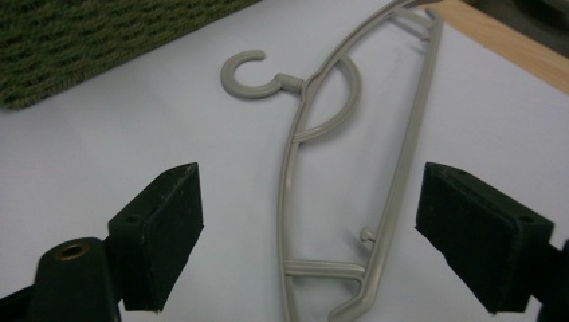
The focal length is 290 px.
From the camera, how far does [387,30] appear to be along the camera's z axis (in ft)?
1.07

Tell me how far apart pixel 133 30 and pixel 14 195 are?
16.7 centimetres

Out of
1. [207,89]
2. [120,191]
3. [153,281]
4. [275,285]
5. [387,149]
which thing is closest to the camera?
[153,281]

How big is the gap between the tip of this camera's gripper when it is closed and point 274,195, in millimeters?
114

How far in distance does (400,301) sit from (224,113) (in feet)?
0.65

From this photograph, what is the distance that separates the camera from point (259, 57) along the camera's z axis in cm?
29.3

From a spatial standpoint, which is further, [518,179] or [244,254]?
[518,179]

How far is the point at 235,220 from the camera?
0.696 ft

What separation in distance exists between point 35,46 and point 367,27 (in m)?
0.30

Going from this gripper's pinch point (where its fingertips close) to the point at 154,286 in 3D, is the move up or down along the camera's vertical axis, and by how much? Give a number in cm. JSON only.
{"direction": "down", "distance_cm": 2.3}

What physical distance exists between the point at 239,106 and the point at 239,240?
12.1 cm

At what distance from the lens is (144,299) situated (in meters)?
0.07

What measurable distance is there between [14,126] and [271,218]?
232 millimetres

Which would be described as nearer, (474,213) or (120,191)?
(474,213)

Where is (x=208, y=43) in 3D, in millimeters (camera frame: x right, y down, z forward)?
(-79, -123, 305)

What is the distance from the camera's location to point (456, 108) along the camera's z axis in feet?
0.90

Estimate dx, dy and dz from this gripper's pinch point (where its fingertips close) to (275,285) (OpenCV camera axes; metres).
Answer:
(-0.014, 0.075, 0.079)

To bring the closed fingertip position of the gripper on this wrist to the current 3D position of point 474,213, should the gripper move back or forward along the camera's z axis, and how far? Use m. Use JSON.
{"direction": "back", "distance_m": 0.037}

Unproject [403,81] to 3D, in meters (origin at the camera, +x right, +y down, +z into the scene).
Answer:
(0.118, -0.079, 0.288)

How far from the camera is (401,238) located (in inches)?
8.28

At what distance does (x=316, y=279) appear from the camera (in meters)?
0.19

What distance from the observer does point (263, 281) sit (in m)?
0.19

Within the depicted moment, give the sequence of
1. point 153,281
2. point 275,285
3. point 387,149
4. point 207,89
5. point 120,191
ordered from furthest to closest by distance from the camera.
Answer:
point 207,89 → point 387,149 → point 120,191 → point 275,285 → point 153,281

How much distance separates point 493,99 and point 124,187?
0.34m

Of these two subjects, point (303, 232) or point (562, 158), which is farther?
point (562, 158)

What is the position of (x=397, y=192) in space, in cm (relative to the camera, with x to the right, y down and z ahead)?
(8.1, 2.3, 20.7)

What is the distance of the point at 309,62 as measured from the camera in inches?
11.64
